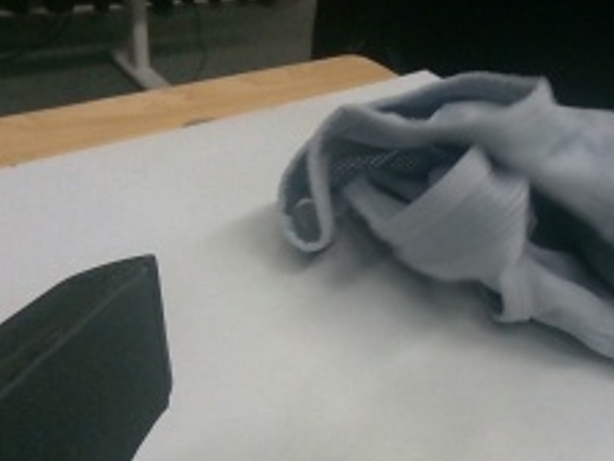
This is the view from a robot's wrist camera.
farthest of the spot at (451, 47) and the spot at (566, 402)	the spot at (451, 47)
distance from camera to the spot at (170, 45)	84 inches
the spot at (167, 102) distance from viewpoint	21 inches
